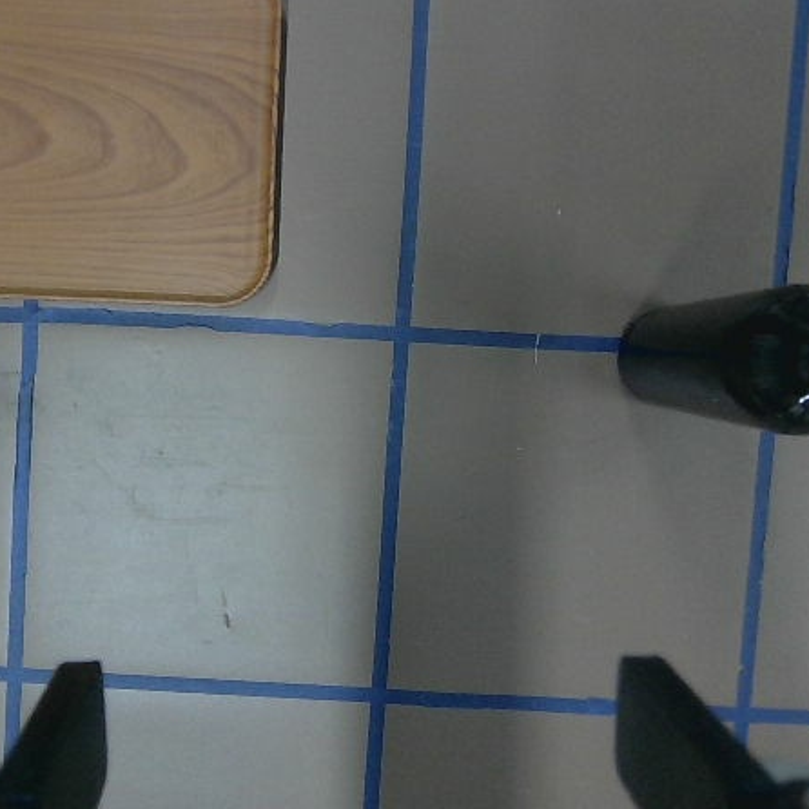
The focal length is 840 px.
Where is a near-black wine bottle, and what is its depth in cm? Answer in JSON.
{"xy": [770, 360], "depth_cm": 37.9}
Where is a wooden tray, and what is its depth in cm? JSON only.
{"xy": [33, 120], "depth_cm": 53.6}
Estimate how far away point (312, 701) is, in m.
0.552
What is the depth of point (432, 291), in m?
0.540
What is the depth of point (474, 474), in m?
0.545
